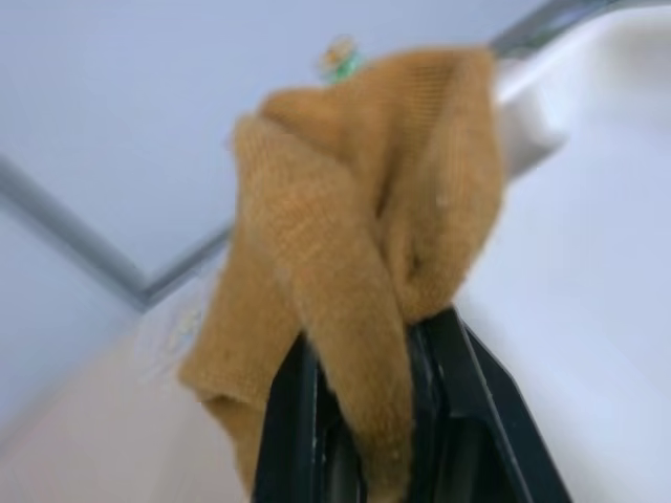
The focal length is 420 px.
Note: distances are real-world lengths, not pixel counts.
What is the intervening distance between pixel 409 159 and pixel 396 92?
0.64 inches

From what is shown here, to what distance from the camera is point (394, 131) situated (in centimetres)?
9.2

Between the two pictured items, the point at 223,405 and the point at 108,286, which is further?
the point at 108,286

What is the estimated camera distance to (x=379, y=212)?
0.273 feet

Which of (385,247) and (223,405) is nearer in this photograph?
(385,247)

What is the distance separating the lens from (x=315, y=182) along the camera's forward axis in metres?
0.07

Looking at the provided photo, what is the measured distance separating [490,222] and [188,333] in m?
0.43

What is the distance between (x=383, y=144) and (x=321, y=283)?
0.04 metres

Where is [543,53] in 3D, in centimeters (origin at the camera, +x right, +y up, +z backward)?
(13.8, 12.5, -26.2)

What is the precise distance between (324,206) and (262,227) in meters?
0.01

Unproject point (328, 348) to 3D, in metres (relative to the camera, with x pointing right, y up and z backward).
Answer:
(0.000, -0.015, -0.061)

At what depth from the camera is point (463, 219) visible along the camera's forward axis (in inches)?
2.55

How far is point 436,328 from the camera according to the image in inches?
2.57

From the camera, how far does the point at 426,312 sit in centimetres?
6.7

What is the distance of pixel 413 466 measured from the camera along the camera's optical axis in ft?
0.20

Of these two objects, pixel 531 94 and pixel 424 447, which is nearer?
pixel 424 447

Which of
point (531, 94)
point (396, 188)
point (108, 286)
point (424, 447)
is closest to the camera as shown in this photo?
point (424, 447)

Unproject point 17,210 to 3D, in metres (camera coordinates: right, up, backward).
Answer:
(-0.479, 0.061, -0.631)

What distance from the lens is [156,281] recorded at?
73.0 cm

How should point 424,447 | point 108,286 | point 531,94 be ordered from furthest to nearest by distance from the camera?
1. point 108,286
2. point 531,94
3. point 424,447

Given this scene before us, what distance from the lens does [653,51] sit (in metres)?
0.21

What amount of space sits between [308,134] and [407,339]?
0.06 meters
